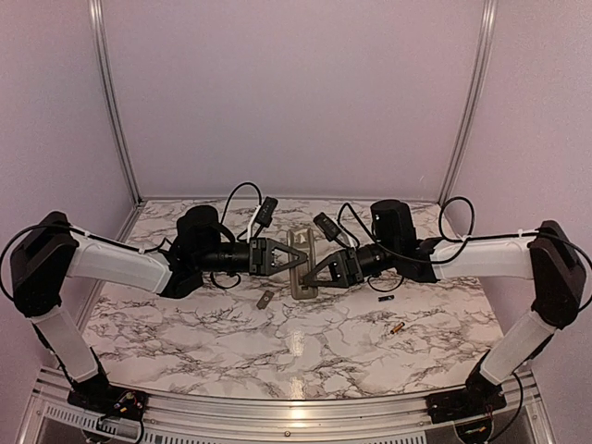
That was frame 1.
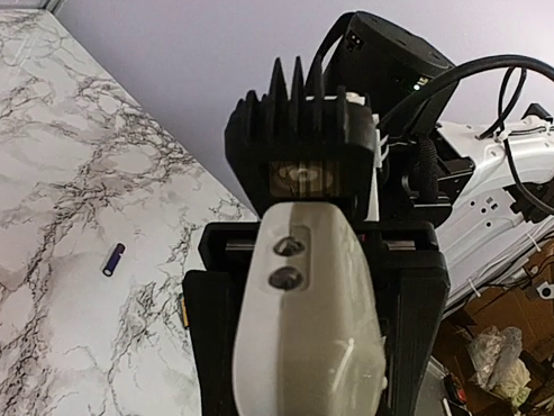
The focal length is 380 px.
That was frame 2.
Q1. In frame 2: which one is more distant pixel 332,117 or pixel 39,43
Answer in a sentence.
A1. Between pixel 332,117 and pixel 39,43, the one lying at greater depth is pixel 39,43.

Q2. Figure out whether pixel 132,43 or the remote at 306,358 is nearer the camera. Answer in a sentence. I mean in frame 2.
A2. Comparing the remote at 306,358 with pixel 132,43, the nearer to the camera is the remote at 306,358.

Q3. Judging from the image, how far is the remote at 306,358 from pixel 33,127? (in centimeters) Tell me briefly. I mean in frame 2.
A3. Straight-line distance, the remote at 306,358 to pixel 33,127: 46.0 centimetres.

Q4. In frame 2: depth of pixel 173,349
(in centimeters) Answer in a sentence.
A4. The camera sees pixel 173,349 at a depth of 35.0 centimetres.

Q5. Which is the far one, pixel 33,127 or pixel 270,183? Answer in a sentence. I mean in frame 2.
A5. Of pixel 33,127 and pixel 270,183, the one sitting further away is pixel 33,127.

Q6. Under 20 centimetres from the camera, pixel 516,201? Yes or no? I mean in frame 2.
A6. No

